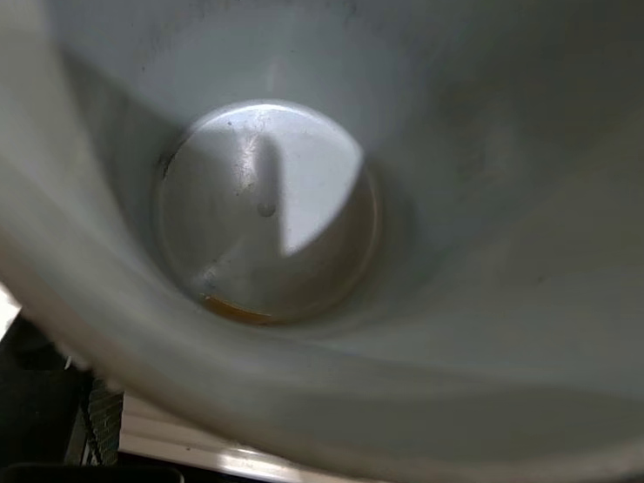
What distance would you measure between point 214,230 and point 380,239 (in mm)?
46

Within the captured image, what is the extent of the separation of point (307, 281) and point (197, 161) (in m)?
0.046

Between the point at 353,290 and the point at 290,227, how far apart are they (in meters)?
0.024

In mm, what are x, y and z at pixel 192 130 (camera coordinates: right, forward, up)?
(-37, 154, 32)

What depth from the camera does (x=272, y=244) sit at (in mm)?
156

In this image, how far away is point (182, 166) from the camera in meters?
0.154

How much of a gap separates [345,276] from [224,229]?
0.118 ft

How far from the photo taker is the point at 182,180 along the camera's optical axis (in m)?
0.154

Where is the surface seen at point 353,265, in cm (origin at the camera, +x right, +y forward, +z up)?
(0.8, 15.9, -0.7)

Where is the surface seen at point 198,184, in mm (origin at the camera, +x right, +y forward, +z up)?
(-35, 154, 16)

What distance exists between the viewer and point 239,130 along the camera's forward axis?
0.157 m

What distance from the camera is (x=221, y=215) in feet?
0.507

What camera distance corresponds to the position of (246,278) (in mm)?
154

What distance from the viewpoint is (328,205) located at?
15.9 centimetres

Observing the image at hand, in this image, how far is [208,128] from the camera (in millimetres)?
156

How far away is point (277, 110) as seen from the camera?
0.159 meters
